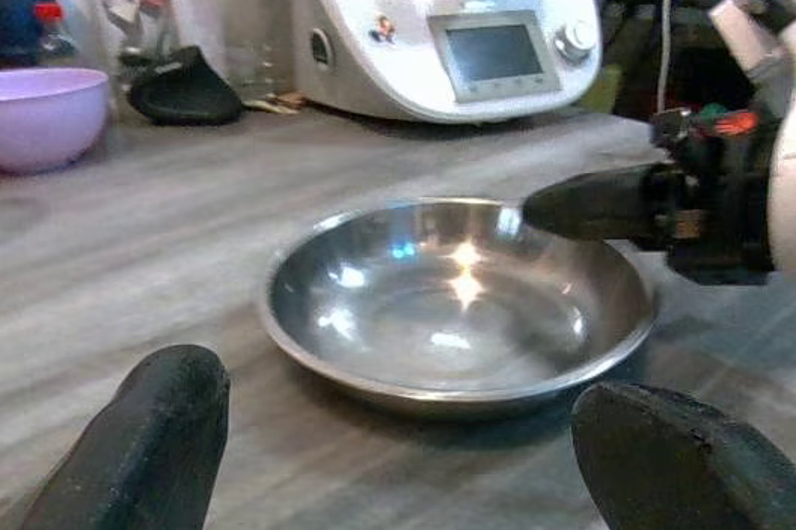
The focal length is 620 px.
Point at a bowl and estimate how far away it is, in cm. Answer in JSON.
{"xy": [453, 300], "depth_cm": 28.4}
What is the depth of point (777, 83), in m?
0.22
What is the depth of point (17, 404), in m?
0.23
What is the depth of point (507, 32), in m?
0.56
